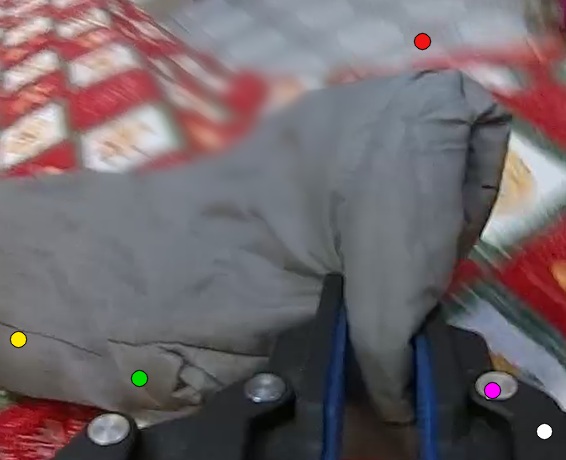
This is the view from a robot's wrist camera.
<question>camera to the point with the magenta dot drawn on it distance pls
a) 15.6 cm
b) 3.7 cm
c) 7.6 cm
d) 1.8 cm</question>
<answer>c)</answer>
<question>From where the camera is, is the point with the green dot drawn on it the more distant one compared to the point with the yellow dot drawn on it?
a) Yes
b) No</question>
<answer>b)</answer>
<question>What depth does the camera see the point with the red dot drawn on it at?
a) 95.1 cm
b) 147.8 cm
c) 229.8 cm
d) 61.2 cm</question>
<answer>b)</answer>
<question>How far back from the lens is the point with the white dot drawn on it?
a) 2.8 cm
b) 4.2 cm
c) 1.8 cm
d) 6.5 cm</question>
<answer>d)</answer>
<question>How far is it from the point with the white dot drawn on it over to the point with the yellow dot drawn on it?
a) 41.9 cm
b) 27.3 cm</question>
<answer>b)</answer>
